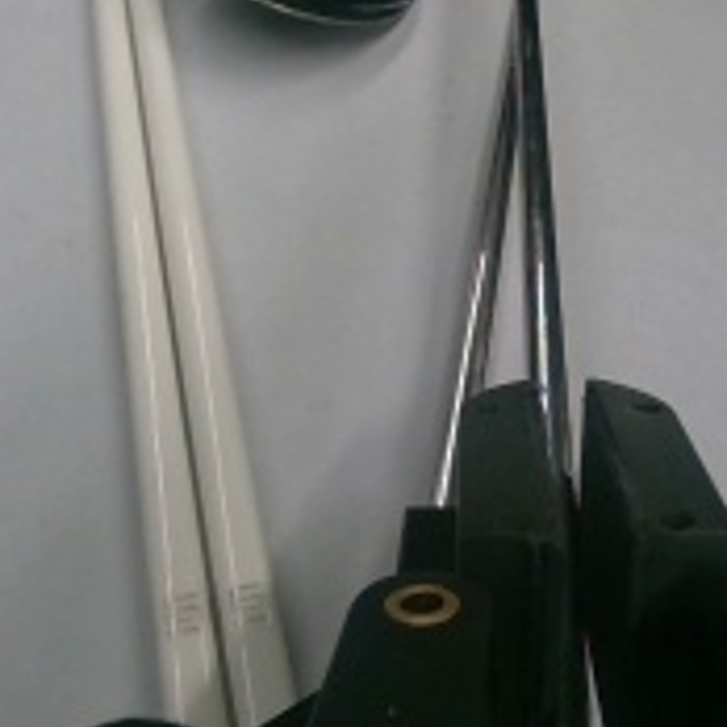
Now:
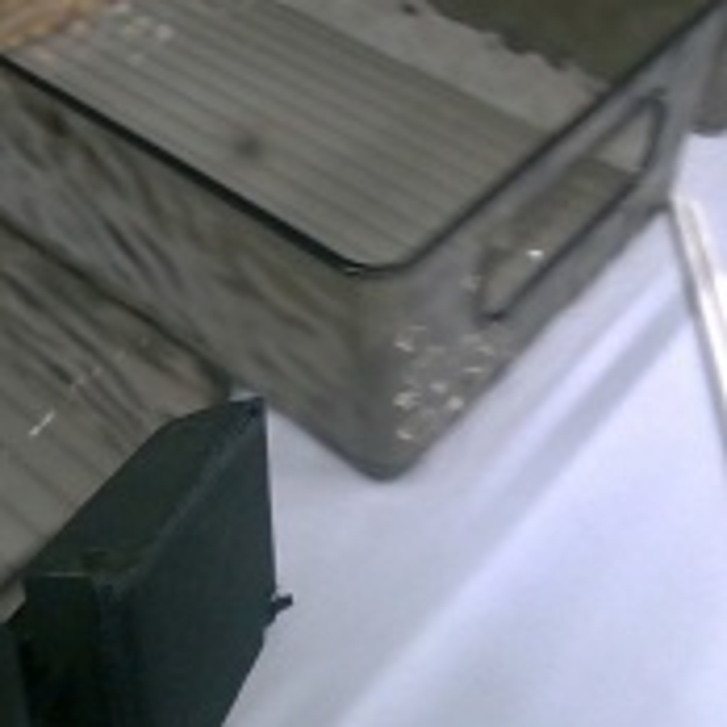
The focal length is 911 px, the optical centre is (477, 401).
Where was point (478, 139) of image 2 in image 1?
out of view
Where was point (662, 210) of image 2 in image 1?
out of view
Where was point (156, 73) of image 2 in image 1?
out of view
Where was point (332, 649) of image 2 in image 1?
out of view
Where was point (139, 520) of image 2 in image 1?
on the gripper
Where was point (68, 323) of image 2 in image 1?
out of view
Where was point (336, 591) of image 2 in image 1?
out of view
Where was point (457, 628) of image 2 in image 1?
out of view
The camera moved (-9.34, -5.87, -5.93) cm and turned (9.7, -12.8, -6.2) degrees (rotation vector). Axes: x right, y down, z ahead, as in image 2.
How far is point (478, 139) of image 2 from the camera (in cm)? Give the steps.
Match in image 1: out of view, so can't triangulate
Depth ≈ 32.3 cm
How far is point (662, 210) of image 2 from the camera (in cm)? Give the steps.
Match in image 1: out of view, so can't triangulate
Depth ≈ 30.5 cm
